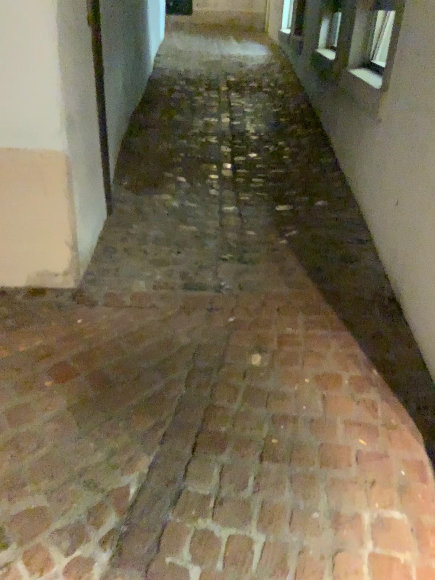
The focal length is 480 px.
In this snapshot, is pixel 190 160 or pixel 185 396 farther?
pixel 190 160

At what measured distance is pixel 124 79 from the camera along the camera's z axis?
141 inches

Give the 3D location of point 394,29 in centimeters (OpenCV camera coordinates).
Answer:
(87, -124, 237)

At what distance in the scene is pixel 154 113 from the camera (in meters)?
4.39

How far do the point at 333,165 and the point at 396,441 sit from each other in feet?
7.86

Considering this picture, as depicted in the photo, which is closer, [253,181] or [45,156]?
[45,156]

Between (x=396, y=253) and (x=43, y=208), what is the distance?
150 cm

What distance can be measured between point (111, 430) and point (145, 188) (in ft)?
6.05

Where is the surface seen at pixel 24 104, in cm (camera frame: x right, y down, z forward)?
(-67, -63, 169)

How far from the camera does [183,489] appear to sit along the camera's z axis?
1.34 meters

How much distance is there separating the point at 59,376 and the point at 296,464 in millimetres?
824

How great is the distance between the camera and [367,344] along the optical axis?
187cm

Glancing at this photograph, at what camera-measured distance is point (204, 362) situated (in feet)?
5.82

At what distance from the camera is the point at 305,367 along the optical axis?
1.76m

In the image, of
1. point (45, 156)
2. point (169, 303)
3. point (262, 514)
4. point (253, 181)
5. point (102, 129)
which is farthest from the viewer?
point (253, 181)

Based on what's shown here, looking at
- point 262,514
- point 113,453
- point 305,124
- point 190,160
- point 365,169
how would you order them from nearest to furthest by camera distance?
point 262,514, point 113,453, point 365,169, point 190,160, point 305,124

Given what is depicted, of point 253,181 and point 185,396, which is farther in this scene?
point 253,181

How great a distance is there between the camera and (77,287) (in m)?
2.06

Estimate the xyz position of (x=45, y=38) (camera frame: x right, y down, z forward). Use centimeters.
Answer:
(-57, -82, 161)

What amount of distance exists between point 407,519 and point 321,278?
1.17 m

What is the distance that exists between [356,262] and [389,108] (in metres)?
0.76

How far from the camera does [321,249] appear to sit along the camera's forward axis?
2.48 m

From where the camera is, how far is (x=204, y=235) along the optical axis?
2.56 metres
